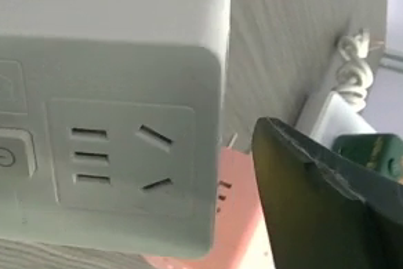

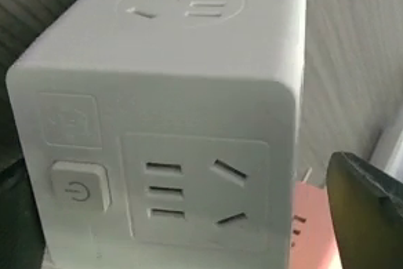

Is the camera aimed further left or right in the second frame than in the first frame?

left

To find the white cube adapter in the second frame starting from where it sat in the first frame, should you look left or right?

right

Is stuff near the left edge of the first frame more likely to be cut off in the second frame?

no

